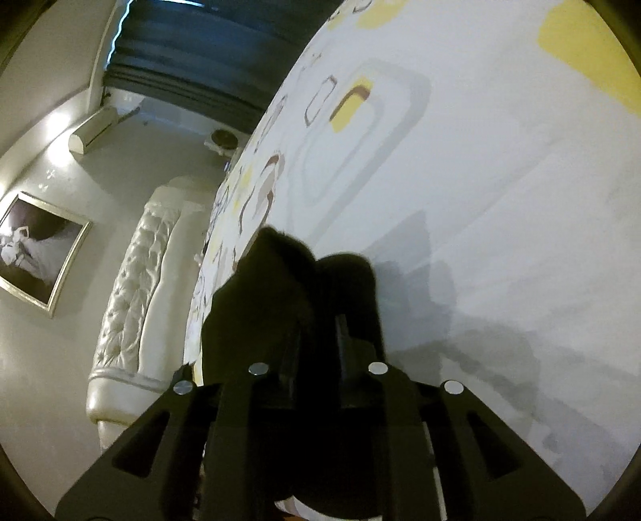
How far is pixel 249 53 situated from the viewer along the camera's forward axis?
1959mm

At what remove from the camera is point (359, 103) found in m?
0.249

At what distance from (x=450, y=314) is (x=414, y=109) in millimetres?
160

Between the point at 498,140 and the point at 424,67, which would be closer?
the point at 498,140

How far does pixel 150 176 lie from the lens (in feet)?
6.297

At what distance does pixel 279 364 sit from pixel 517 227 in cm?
11.7

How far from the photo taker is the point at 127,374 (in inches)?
34.16

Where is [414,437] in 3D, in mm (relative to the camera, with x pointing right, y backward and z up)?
(24, -47, -45)

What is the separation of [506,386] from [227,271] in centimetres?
65.1

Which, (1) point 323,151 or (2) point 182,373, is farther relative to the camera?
(2) point 182,373

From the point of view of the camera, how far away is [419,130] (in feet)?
0.510

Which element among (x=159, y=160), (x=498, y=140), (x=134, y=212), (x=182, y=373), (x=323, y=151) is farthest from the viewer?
(x=159, y=160)

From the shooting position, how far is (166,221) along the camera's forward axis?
5.011ft

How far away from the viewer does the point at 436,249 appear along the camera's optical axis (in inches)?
4.87

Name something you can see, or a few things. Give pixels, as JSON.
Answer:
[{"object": "black cloth", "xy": [280, 289]}]

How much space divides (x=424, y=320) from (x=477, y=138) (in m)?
0.110

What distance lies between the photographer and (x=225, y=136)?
2495 millimetres

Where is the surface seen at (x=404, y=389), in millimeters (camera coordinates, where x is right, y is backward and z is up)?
(26, -66, -41)
